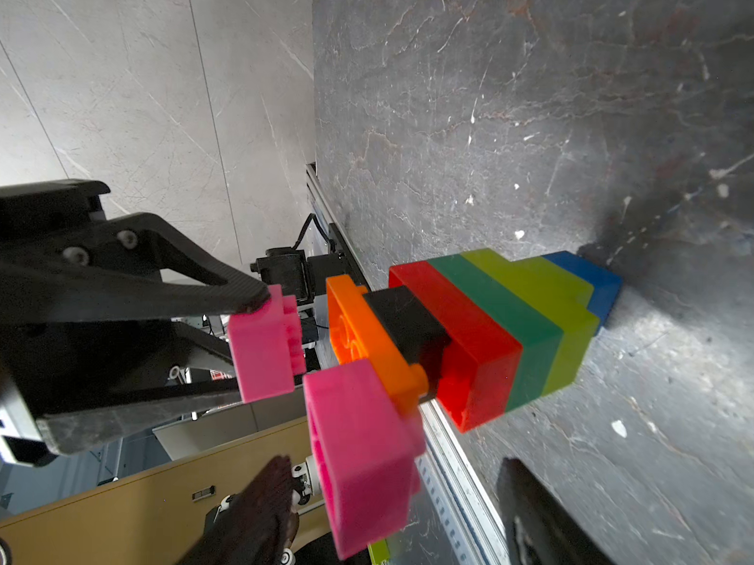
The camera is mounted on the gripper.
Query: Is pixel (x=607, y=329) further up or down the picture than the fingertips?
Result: In the picture, pixel (x=607, y=329) appears further up.
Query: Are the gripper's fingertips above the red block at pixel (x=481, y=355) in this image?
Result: No.
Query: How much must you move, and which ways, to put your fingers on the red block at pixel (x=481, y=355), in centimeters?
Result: The move is 2.9 centimetres to the right, 1.4 centimetres up and 3.3 centimetres forward.
